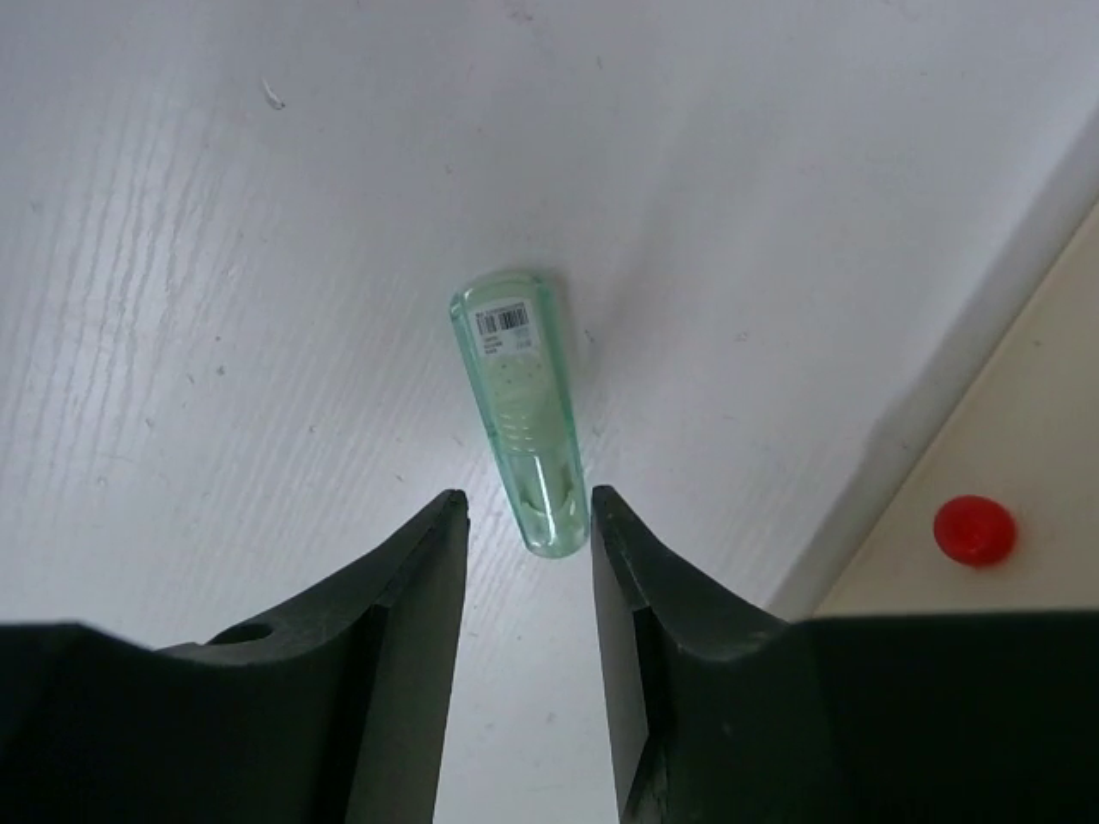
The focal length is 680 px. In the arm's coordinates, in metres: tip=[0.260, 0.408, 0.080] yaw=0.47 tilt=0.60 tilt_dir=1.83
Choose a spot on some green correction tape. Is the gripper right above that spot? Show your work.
Green correction tape: pixel (505, 313)
Where the gripper would land: (511, 439)
Gap right in the image ≈ 0.000 m
Gap up in the image ≈ 0.035 m
Image right, in the arm's axes = (cos(yaw), sin(yaw)) = (cos(0.47), sin(0.47)) = (0.892, 0.453)
Image up, in the arm's axes = (-sin(yaw), cos(yaw)) = (-0.453, 0.892)
Move = gap right × image right + gap up × image up = 0.000 × (0.892, 0.453) + 0.035 × (-0.453, 0.892) = (-0.016, 0.031) m
New position = tip + move = (0.260, 0.408) + (-0.016, 0.031) = (0.244, 0.439) m
Distance to move = √((-0.016)² + 0.031²) = 0.035 m
Lined up (within 0.02 m)? 0.035 ≥ 0.02, so no
